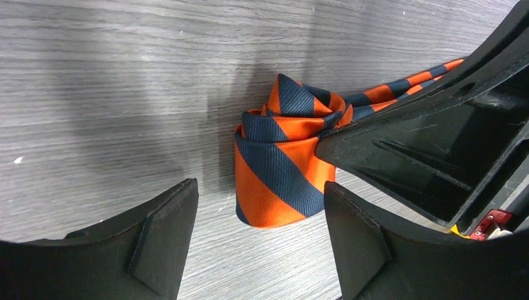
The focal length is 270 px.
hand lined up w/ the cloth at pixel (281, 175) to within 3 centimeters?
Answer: Yes
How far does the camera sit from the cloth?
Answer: The camera is 14.5 centimeters from the cloth.
